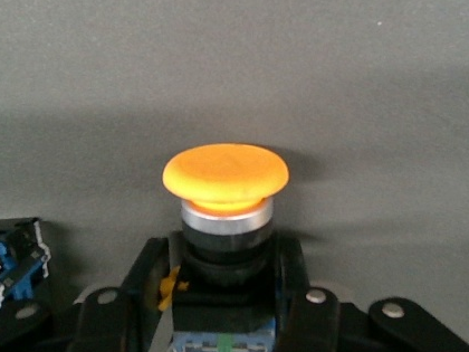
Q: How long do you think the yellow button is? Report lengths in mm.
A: Approximately 39mm
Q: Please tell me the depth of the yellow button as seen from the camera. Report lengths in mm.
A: Approximately 132mm
